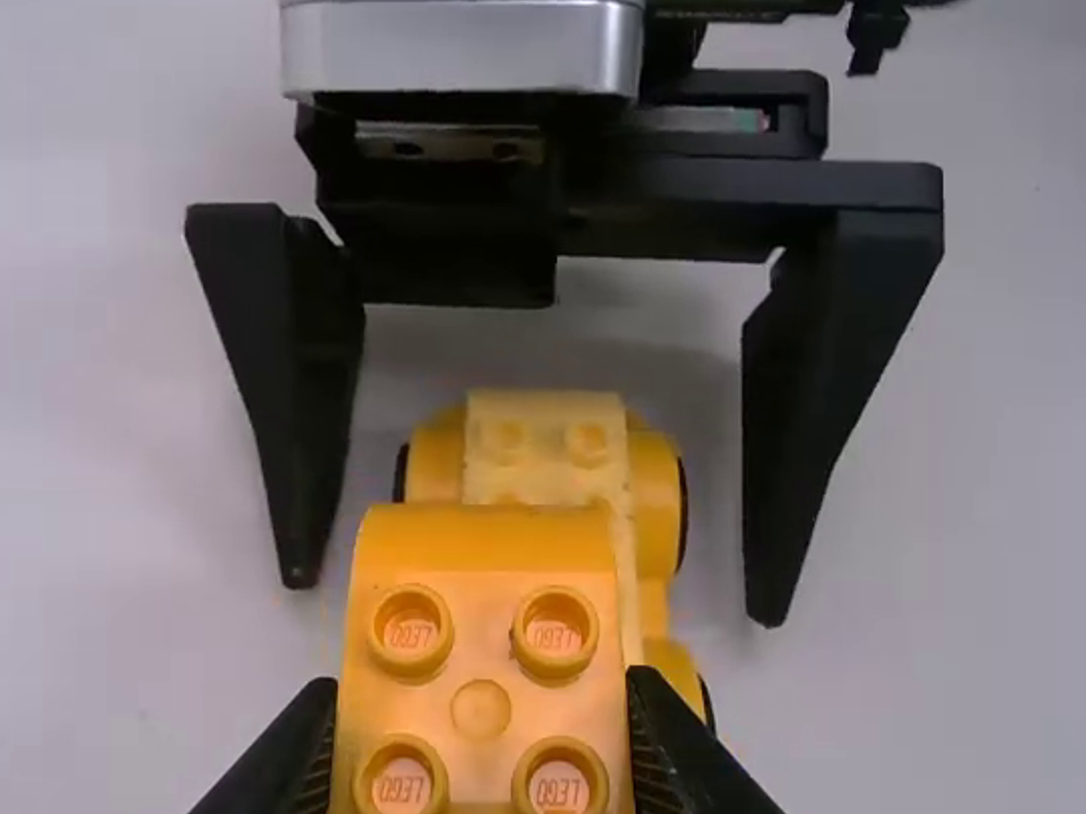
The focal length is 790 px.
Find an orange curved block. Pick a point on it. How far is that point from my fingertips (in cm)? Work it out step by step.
Where the fingertips would meet: pixel (481, 716), depth ≈ 9.5 cm
Orange curved block: pixel (481, 696), depth ≈ 8.5 cm
Forward = object depth - fingertip depth = 8.5 - 9.5 = -1.0 cm
Right of the fingertips ≈ 0.0 cm
Down from the fingertips ≈ -0.6 cm
Total distance = √(forward² + right² + down²) = √((-1.0)² + 0.0² + (-0.6)²) = 1.2 cm
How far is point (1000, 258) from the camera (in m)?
0.244
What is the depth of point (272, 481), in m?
0.159
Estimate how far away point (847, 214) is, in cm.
13.7
